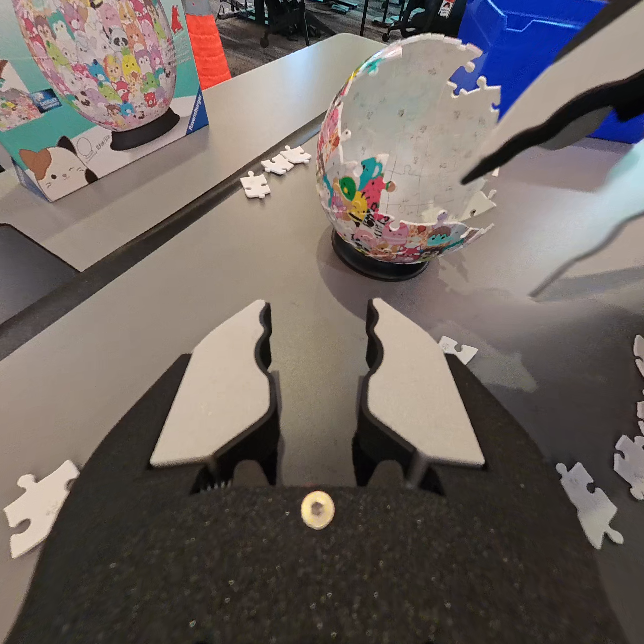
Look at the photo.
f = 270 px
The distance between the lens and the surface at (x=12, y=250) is 21 cm.
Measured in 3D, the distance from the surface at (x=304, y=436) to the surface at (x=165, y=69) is 35 cm.
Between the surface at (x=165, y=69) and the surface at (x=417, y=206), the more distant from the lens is the surface at (x=165, y=69).
